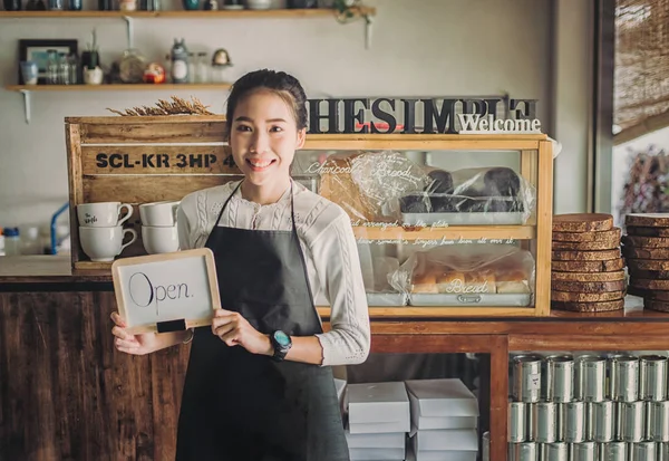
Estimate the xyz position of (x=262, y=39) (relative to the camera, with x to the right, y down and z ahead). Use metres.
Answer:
(-0.43, -1.15, 4.31)

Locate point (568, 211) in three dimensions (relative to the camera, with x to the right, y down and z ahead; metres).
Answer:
(1.32, -0.11, 4.07)

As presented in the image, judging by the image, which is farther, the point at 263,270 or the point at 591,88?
the point at 591,88

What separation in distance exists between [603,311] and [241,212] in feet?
3.43

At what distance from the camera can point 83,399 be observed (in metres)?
1.84

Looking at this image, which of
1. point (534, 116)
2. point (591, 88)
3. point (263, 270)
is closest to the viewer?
point (263, 270)

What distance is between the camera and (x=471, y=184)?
1866 millimetres

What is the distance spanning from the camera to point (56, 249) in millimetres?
4191

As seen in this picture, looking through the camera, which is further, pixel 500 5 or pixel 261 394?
pixel 500 5

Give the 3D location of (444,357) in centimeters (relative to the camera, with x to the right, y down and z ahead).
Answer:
(34, 39, 221)

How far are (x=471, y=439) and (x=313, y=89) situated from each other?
2818mm

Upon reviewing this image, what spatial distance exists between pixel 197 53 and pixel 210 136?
8.48 feet

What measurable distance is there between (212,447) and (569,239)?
107cm

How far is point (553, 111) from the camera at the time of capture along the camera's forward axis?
13.6 ft

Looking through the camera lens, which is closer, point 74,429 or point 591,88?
point 74,429

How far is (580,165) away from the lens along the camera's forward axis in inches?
158

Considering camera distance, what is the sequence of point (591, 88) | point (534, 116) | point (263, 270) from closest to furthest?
point (263, 270), point (534, 116), point (591, 88)

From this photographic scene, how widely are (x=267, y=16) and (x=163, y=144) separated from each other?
2425 mm

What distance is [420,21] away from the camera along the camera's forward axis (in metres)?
4.28

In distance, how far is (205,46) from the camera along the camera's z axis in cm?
432

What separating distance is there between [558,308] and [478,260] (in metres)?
0.25

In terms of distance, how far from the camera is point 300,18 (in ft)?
14.0

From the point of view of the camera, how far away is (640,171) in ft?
11.2
